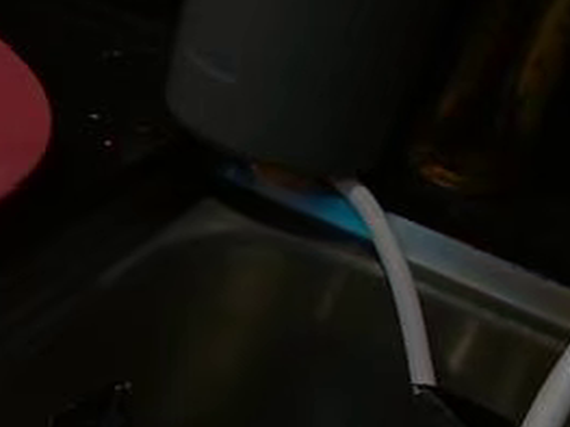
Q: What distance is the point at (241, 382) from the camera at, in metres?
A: Close to 0.426 m.
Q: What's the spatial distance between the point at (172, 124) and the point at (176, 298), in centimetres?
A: I'd say 8.4 cm.
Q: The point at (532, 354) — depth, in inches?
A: Roughly 16.1 in.
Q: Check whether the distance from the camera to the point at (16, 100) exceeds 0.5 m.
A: no
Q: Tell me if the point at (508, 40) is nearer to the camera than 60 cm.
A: yes
